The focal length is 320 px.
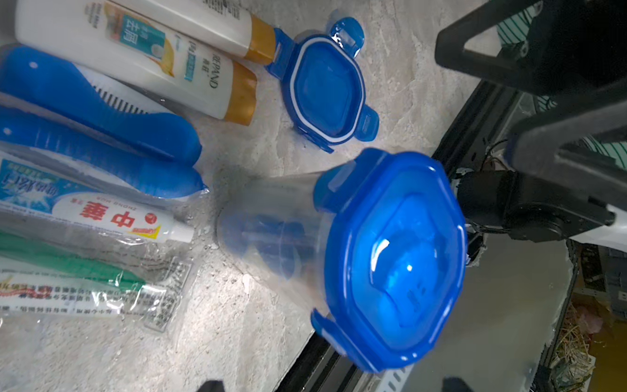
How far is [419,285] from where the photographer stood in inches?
5.44

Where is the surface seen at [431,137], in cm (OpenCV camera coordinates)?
(14.4, -6.6, 37.9)

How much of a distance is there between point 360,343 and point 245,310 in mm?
147

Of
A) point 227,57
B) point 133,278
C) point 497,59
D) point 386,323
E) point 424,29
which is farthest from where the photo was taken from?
point 424,29

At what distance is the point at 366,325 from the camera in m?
0.118

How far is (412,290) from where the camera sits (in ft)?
0.444

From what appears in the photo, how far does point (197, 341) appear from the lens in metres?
0.225

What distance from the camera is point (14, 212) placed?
170 millimetres

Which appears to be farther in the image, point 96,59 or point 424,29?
point 424,29

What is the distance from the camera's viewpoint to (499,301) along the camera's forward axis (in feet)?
1.604

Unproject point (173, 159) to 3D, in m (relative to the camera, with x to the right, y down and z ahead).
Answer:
(-0.089, -0.021, 0.210)

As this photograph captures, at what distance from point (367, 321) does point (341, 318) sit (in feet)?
0.035

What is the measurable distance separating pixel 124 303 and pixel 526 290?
2.074ft

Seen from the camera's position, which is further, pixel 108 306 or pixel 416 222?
pixel 108 306

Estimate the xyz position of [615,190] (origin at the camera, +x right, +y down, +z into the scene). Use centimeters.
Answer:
(11.1, -0.2, 10.9)

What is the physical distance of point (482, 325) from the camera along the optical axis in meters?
0.460

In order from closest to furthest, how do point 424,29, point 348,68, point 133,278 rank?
point 133,278 < point 348,68 < point 424,29

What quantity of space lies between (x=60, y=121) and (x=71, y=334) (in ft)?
0.371

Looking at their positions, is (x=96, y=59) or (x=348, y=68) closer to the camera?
(x=96, y=59)

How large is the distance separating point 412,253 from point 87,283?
176mm

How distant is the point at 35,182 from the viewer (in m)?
0.173

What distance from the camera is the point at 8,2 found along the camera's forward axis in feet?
0.561

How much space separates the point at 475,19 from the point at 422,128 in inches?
8.52
